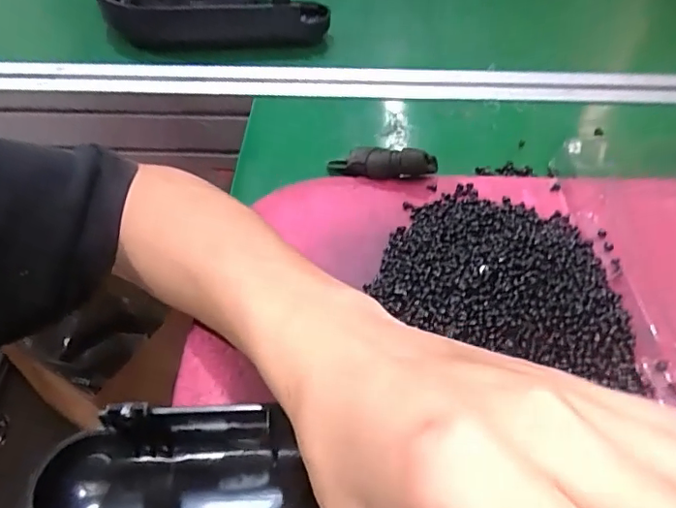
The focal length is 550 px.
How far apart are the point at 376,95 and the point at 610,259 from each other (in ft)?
0.738

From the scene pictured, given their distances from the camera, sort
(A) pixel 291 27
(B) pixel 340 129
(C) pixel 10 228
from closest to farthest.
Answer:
(C) pixel 10 228 < (B) pixel 340 129 < (A) pixel 291 27

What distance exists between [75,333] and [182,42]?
798 mm

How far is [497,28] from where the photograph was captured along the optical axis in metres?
1.063

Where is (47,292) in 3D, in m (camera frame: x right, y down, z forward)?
(-0.151, 0.020, 0.284)

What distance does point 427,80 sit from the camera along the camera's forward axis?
0.461m

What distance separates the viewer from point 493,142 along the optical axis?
40.1 cm

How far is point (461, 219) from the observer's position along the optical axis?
323 mm

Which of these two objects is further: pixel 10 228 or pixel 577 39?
pixel 577 39

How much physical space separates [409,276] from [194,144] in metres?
0.276

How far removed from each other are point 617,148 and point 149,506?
0.356 m

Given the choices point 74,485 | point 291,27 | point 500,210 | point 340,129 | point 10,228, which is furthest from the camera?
point 291,27

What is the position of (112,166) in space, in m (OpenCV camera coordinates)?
(-0.131, -0.051, 0.319)

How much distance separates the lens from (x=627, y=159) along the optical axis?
37.3cm

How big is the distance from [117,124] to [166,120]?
0.046m

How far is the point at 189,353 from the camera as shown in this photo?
28.0cm

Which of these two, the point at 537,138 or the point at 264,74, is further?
the point at 264,74

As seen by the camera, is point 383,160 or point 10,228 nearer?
point 10,228

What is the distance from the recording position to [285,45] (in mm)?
491

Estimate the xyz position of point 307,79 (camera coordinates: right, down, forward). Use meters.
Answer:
(-0.026, -0.148, 0.463)

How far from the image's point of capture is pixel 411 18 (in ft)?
2.991

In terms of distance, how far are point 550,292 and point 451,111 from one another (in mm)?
193

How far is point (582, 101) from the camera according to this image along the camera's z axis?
1.417 feet
